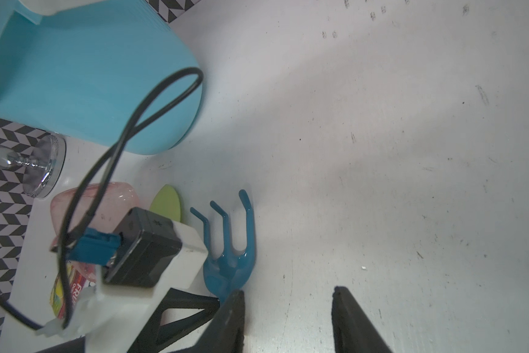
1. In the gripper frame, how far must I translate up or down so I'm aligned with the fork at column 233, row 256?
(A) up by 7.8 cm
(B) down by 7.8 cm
B
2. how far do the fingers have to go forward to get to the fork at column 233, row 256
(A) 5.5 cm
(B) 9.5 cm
B
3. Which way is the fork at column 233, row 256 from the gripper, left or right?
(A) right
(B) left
B
